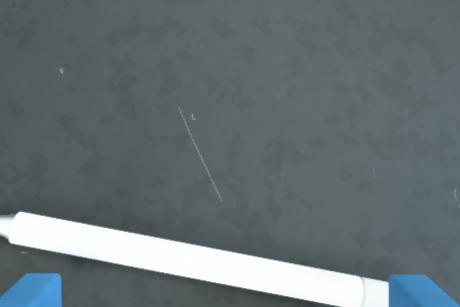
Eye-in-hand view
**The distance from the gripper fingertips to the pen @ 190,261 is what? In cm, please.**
1.7

